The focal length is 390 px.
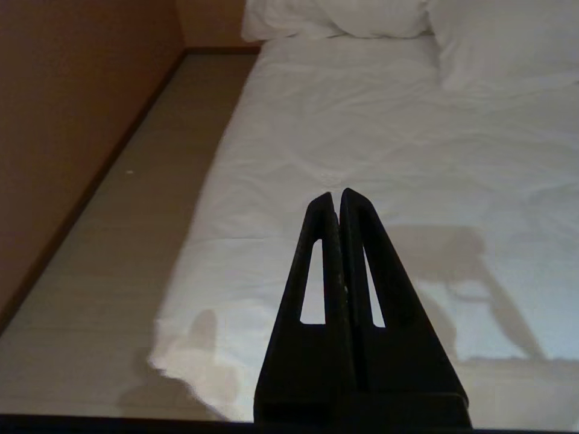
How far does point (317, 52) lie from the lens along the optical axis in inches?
41.73

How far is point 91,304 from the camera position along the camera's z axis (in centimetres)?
121.9

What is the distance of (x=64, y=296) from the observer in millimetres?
1248

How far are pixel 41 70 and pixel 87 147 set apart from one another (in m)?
0.324

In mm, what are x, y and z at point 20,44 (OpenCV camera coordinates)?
(-813, -521, 1214)

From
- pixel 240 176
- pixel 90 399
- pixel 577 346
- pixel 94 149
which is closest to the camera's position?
pixel 577 346

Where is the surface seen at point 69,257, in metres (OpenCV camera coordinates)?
(-0.752, 0.140, 1.360)

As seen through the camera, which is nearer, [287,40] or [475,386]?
[475,386]

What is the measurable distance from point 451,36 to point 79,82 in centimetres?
130.6

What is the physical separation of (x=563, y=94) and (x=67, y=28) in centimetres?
155.6

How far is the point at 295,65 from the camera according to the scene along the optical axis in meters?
1.006

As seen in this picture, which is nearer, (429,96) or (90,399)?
(429,96)

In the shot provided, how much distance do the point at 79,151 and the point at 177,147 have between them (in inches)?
15.75

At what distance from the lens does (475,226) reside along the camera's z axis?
573 mm

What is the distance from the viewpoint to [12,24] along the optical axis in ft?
3.897

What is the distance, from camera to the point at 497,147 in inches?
28.36

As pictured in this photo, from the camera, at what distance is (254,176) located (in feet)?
2.250

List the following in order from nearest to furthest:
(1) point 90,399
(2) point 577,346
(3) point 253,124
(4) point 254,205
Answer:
(2) point 577,346
(4) point 254,205
(3) point 253,124
(1) point 90,399

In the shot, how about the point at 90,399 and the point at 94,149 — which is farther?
the point at 94,149

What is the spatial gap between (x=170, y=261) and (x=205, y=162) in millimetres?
527

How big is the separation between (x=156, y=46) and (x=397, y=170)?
6.109 ft

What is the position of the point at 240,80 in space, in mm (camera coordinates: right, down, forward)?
(-266, -750, 2175)

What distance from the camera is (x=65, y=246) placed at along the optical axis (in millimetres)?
1397
